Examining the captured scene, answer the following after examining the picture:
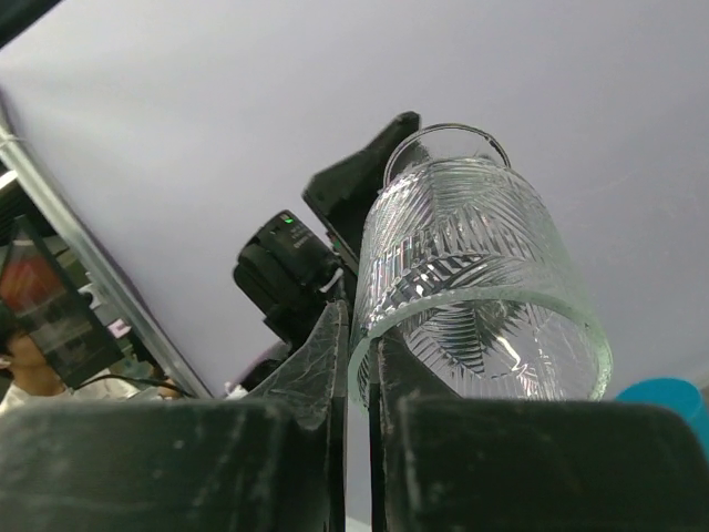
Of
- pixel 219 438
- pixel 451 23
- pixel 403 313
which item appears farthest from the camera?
pixel 451 23

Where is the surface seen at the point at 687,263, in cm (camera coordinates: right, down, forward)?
(50.2, -0.4, 69.9)

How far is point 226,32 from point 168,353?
475 millimetres

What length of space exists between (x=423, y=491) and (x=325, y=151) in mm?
688

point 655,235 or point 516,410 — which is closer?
point 516,410

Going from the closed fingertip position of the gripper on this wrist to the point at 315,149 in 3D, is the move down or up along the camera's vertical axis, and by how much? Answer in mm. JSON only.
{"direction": "up", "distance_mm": 186}

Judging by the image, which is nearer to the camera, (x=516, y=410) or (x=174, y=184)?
(x=516, y=410)

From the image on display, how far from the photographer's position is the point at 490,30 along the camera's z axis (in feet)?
2.127

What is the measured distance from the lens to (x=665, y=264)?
0.701 m

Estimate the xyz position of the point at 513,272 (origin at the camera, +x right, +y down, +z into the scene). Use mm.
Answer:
(40, 1, 118)

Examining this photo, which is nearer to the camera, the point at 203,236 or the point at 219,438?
the point at 219,438

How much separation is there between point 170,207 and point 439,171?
0.644 meters

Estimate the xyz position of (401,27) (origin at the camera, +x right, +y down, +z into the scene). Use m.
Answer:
(0.065, -0.328, 0.654)

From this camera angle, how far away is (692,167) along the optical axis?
0.670m

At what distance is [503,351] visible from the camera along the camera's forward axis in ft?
0.500

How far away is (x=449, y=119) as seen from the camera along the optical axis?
2.213 feet

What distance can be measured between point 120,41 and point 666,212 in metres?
0.822

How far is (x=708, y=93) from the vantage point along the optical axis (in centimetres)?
64.9

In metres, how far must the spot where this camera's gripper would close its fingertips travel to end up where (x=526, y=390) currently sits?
0.056

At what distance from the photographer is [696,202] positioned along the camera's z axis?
0.680 metres

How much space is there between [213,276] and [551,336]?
660 mm

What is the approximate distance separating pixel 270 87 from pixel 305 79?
5.0cm

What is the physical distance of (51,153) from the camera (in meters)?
0.716

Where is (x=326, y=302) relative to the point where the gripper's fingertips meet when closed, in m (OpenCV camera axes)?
(-0.023, 0.009, 0.209)

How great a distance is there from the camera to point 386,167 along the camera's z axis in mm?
261

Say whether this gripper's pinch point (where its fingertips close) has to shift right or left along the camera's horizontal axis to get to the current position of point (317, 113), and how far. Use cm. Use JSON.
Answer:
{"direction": "left", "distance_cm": 5.4}

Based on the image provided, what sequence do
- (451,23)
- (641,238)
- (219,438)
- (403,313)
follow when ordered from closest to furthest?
(219,438)
(403,313)
(451,23)
(641,238)
